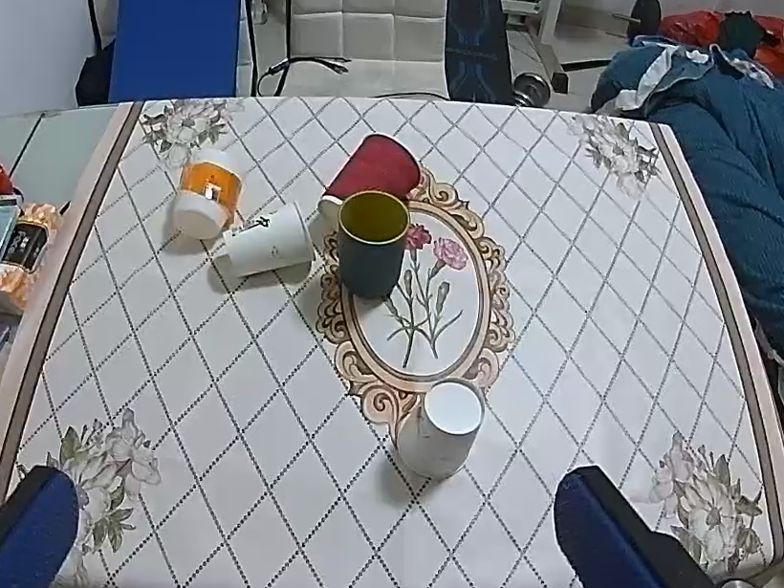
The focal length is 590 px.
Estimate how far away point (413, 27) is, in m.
1.368
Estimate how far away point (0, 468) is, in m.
0.536
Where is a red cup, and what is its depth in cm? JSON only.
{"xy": [381, 164], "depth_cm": 66.6}
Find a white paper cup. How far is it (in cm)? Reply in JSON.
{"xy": [433, 441], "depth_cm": 48.1}
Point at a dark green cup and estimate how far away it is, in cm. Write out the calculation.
Position in the image: (375, 221)
Opposite edges: (368, 298), (376, 191)
Size in pixels = √((376 - 368)² + (298 - 191)²) = 107 px
Physical size ≈ 11.4 cm
Depth = focal length · physical size / size in pixels = 590 · 11.4 / 107 = 62.9 cm
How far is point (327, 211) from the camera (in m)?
0.665
